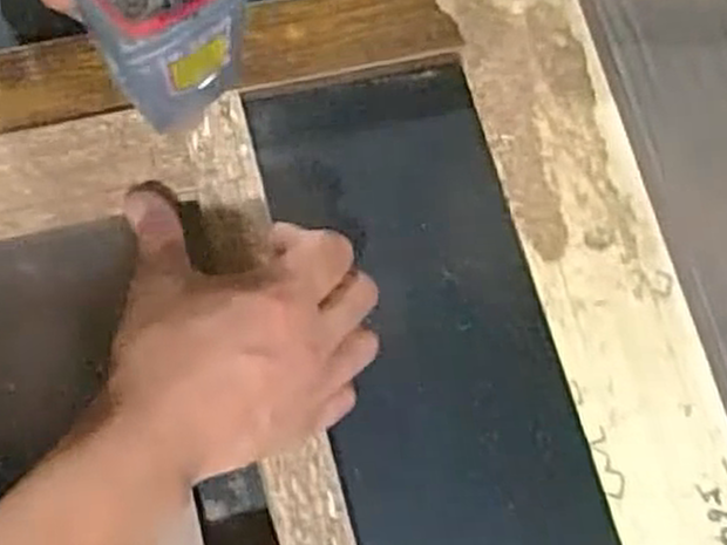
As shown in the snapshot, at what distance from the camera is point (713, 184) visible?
1.629 feet

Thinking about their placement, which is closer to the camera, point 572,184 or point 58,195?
point 58,195

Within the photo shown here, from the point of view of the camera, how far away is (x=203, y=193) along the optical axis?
412 millimetres

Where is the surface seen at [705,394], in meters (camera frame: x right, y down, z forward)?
(0.158, 0.055, 0.477)

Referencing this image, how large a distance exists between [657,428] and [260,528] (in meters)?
0.20

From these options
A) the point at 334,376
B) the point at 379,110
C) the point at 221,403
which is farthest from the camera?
the point at 379,110

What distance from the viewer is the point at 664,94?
509mm

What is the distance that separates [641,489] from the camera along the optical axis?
46.5 centimetres

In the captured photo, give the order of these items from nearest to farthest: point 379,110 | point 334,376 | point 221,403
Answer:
point 221,403 < point 334,376 < point 379,110

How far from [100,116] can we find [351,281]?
14.2cm

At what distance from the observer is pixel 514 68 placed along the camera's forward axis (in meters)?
0.50

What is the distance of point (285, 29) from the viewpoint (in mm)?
448

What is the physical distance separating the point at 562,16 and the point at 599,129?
6.7 centimetres

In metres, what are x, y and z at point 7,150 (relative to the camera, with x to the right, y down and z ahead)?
(-0.165, -0.056, 0.397)

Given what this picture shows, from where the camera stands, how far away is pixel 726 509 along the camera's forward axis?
46.7 cm

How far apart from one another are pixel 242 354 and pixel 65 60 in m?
0.17

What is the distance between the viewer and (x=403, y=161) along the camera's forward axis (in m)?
0.46

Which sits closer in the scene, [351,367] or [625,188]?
[351,367]

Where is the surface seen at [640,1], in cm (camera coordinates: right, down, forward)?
(14.7, -14.9, 51.2)

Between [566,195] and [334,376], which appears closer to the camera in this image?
[334,376]

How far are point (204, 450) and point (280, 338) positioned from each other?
0.05m

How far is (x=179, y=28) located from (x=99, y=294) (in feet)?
0.57

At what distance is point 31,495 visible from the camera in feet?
1.00
